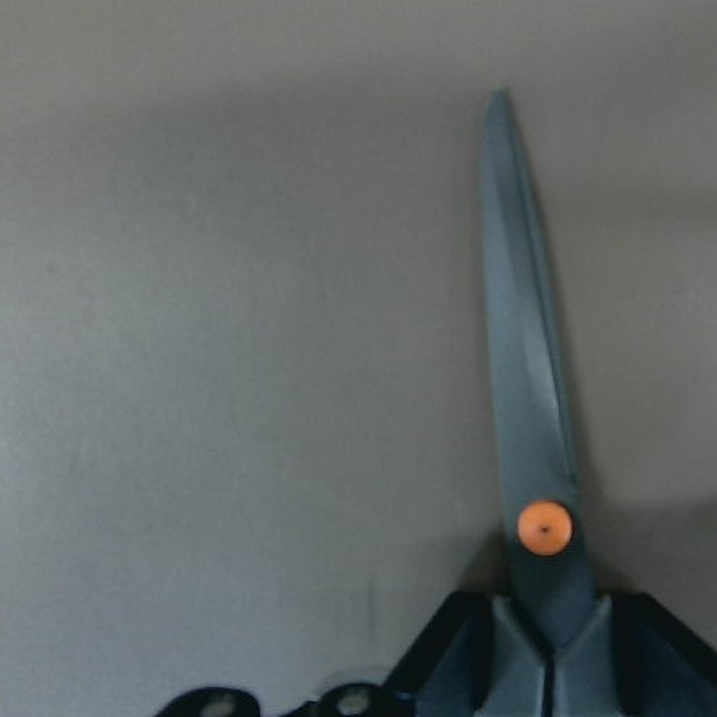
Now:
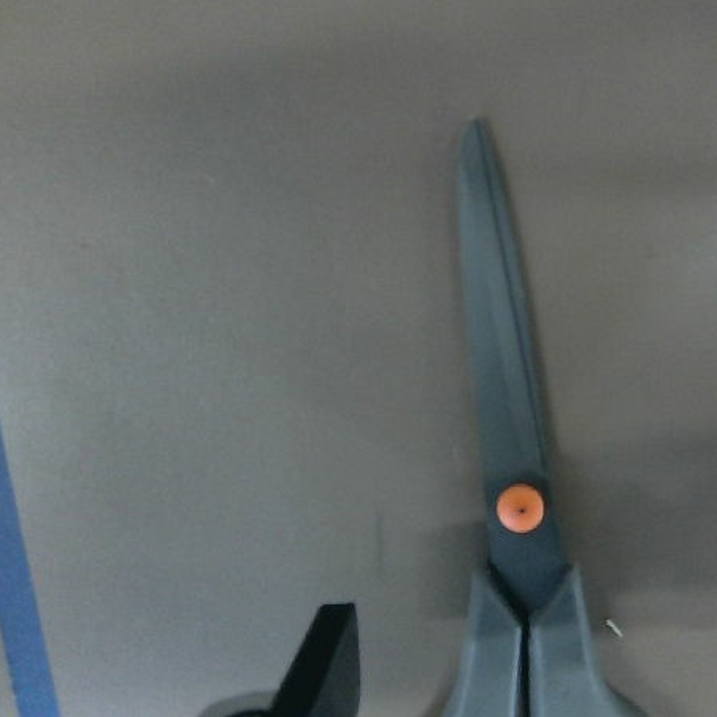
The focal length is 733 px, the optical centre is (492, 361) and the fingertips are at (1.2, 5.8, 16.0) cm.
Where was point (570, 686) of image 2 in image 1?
out of view
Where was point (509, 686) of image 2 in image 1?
out of view
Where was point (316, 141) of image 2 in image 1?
[312, 157]
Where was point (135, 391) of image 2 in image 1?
[103, 431]
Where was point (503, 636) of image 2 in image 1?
[525, 677]
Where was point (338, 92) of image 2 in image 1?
[338, 104]
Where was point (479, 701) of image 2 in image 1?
out of view
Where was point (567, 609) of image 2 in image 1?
[594, 649]
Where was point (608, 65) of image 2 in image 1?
[634, 78]
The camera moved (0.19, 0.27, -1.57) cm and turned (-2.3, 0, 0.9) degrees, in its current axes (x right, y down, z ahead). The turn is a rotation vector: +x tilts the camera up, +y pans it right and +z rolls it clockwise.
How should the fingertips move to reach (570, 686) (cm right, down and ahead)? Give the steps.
Match in image 1: out of view, so can't triangulate
Estimated depth ~ 15.9 cm
Right of the camera = (x - centre x) * depth / focal length = (570 - 492) * 15.9 / 733 = 1.7 cm
Down from the camera = (y - centre y) * depth / focal length = (686 - 361) * 15.9 / 733 = 7.0 cm
Offset = (right, down, depth) - fingertips = (1.7, 7.0, 15.9) - (1.2, 5.8, 16.0) = (0.5, 1.2, -0.1) cm
Between the fingers? maybe
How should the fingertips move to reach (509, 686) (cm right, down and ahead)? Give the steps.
Match in image 1: out of view, so can't triangulate
Estimated depth ~ 16.1 cm
Right of the camera = (x - centre x) * depth / focal length = (509 - 492) * 16.1 / 733 = 0.4 cm
Down from the camera = (y - centre y) * depth / focal length = (686 - 361) * 16.1 / 733 = 7.1 cm
Offset = (right, down, depth) - fingertips = (0.4, 7.1, 16.1) - (1.2, 5.8, 16.0) = (-0.8, 1.3, 0.1) cm
Between the fingers? maybe
